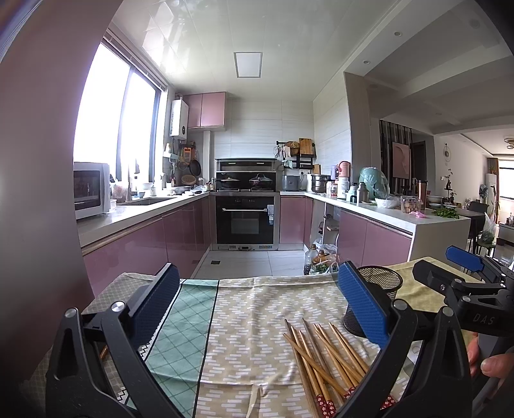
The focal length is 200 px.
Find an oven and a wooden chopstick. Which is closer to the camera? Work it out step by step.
Oven: pixel (247, 216), depth ≈ 261.7 cm
Wooden chopstick: pixel (295, 346), depth ≈ 24.2 cm
Depths: 24.2 < 261.7
Closer: wooden chopstick
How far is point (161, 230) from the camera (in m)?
1.137
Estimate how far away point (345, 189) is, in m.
1.883
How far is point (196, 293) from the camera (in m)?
0.388
